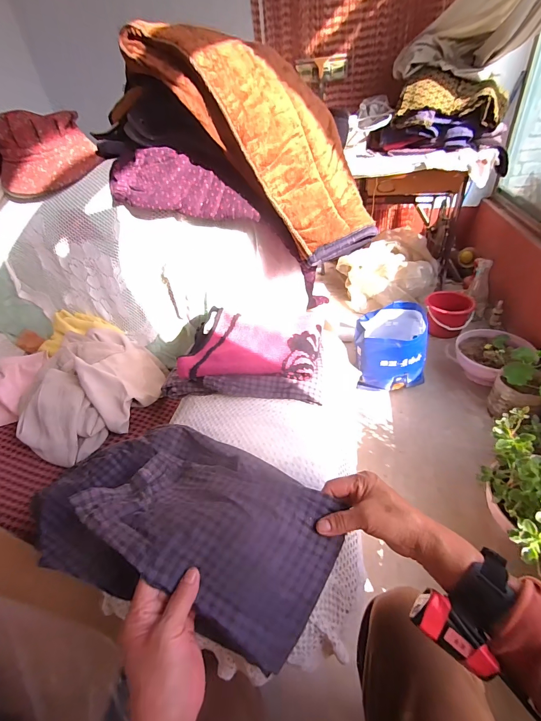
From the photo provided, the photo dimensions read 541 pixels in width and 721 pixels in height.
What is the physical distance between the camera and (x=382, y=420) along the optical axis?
50.62 inches

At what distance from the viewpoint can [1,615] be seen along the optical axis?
496mm

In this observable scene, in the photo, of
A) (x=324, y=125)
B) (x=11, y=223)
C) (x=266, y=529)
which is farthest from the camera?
(x=11, y=223)

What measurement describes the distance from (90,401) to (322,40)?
7.999 feet

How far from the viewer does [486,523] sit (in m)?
0.986

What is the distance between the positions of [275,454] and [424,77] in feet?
6.566

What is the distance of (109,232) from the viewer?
0.773m

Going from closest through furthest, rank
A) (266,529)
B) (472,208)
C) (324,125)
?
(266,529)
(324,125)
(472,208)

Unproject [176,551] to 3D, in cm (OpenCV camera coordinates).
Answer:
(-9.7, 19.8, 33.9)

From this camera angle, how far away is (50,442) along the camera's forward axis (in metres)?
0.674

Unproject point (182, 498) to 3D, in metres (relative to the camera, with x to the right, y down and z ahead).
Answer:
(-0.109, 0.171, 0.406)

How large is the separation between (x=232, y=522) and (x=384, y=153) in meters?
1.922

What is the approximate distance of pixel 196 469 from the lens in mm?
443

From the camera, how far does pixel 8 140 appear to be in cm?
72.3

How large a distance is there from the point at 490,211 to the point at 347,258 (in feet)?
3.419

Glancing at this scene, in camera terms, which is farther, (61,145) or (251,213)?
(61,145)

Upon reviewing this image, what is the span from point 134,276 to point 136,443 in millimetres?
474

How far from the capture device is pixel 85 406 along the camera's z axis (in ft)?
2.331

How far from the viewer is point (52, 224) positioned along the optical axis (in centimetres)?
80.2

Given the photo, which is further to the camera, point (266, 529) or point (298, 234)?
point (298, 234)

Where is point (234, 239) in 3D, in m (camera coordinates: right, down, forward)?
(-0.080, -0.265, 0.720)

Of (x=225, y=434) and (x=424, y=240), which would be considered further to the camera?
(x=424, y=240)

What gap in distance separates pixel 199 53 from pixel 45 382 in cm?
72.5
